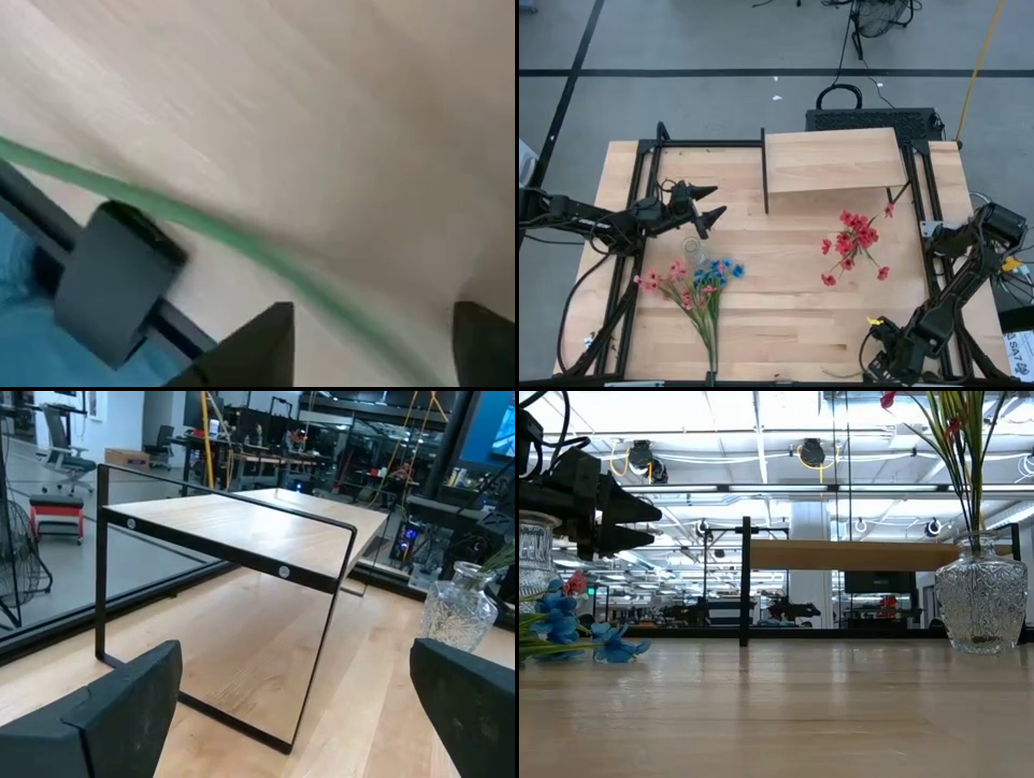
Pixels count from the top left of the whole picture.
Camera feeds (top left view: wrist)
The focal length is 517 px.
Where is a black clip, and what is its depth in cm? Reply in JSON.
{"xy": [117, 278], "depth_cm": 12.8}
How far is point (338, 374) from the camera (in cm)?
12.9
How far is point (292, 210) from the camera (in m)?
0.110
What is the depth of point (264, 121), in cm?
10.3
